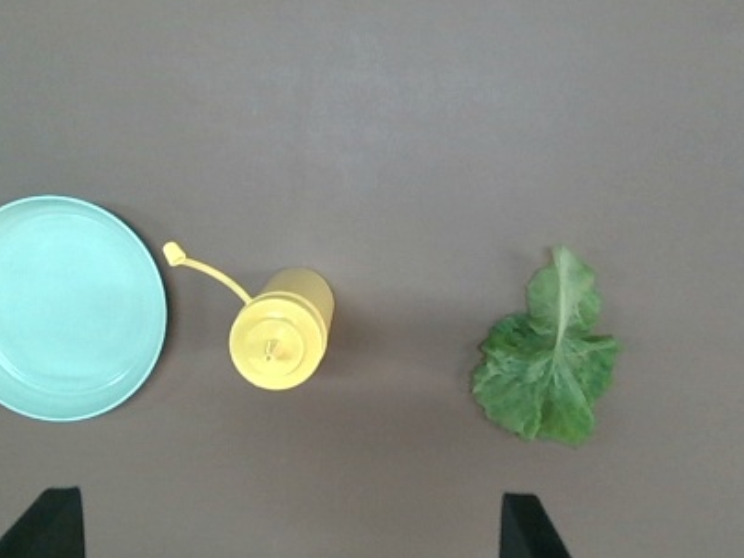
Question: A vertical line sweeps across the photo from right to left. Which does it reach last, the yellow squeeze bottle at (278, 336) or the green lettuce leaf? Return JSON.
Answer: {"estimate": "the yellow squeeze bottle"}

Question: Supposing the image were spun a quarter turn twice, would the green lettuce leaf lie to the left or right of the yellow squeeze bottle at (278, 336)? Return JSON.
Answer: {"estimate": "left"}

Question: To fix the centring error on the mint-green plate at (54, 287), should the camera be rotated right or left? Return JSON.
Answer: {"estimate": "left"}

